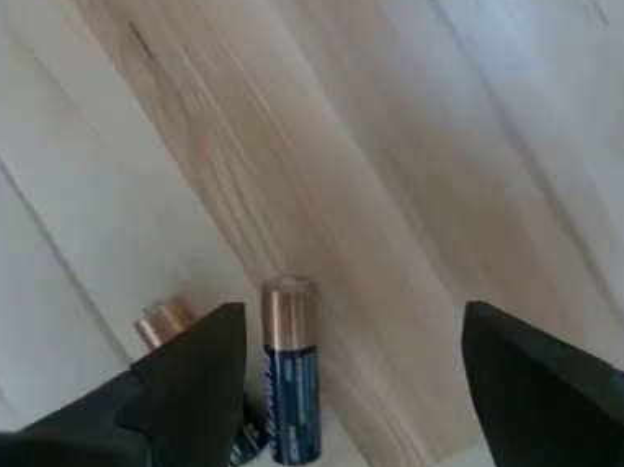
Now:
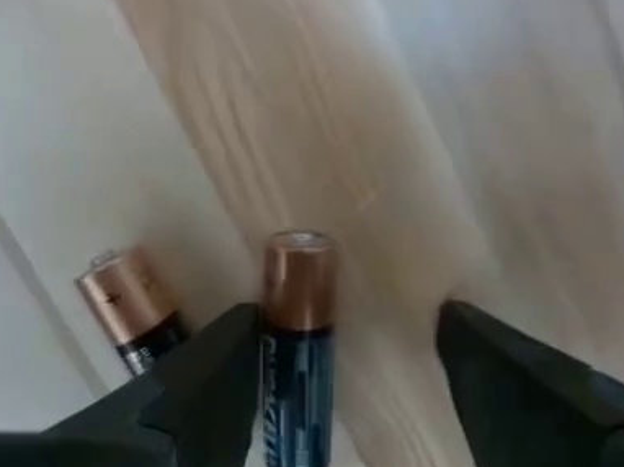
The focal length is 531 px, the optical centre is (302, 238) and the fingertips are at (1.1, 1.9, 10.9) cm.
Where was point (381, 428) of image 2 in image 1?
[371, 423]
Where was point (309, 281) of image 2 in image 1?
[294, 314]
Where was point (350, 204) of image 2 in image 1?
[328, 253]
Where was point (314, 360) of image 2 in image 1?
[300, 372]
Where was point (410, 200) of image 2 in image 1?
[372, 247]
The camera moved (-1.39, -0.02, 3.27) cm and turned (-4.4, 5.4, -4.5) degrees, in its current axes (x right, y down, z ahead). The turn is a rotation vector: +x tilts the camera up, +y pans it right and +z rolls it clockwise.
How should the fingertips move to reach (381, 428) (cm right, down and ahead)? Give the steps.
Same point in image 1: (371, 423)
Lens distortion: small
Corrected for the turn = (371, 423) rotated by (4.4, -5.4, 4.5) degrees = (307, 380)
Parallax in x = 307 - 381 = -74 px
Pixels from centre = 307 - 302 = 5 px
Depth = (focal length * move right - pixels from centre * move ahead) / parallax = (531 * (-1.39) - 5 * 3.27) / (-74) = (-738.09 - 16.35) / (-74) = -754.44 / (-74) = 10.2 cm
Right of the camera = (x - centre x) * depth / focal length = (381 - 302) * 10.2 / 531 = 1.5 cm
Down from the camera = (y - centre y) * depth / focal length = (428 - 238) * 10.2 / 531 = 3.6 cm
Offset = (right, down, depth) - fingertips = (1.5, 3.6, 10.2) - (1.1, 1.9, 10.9) = (0.4, 1.7, -0.7) cm
Between the fingers? maybe
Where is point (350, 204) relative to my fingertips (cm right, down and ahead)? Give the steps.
Same point in image 1: (328, 253)
Lens distortion: small
Corrected for the turn = (328, 253) rotated by (4.4, -5.4, 4.5) degrees = (278, 212)
Parallax in x = 278 - 350 = -72 px
Pixels from centre = 278 - 302 = -24 px
Depth = (focal length * move right - pixels from centre * move ahead) / parallax = (531 * (-1.39) - (-24) * 3.27) / (-72) = (-738.09 - (-78.48)) / (-72) = -659.61 / (-72) = 9.2 cm
Right of the camera = (x - centre x) * depth / focal length = (350 - 302) * 9.2 / 531 = 0.8 cm
Down from the camera = (y - centre y) * depth / focal length = (204 - 238) * 9.2 / 531 = -0.6 cm
Offset = (right, down, depth) - fingertips = (0.8, -0.6, 9.2) - (1.1, 1.9, 10.9) = (-0.3, -2.5, -1.7) cm
Between the fingers? no
